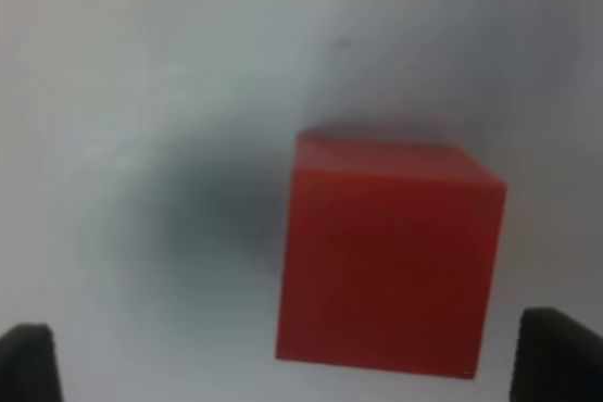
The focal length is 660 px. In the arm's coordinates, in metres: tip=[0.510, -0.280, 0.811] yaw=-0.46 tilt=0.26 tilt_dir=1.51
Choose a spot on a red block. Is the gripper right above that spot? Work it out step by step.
Red block: pixel (393, 223)
Spot straight below the gripper: (273, 326)
Error right in the picture ≈ 0.022 m
Error up in the picture ≈ 0.022 m
Picture right, in the arm's axes = (cos(yaw), sin(yaw)) = (cos(-0.46), sin(-0.46)) = (0.896, -0.444)
Picture up, in the arm's axes = (-sin(yaw), cos(yaw)) = (0.444, 0.896)
Move = error right × picture right + error up × picture up = 0.022 × (0.896, -0.444) + 0.022 × (0.444, 0.896) = (0.029, 0.010) m
Target = tip + move = (0.510, -0.280) + (0.029, 0.010) = (0.539, -0.270) m
Distance to move = √(0.029² + 0.010²) = 0.031 m
Lined up (within 0.02 m)? 0.031 ≥ 0.02, so no
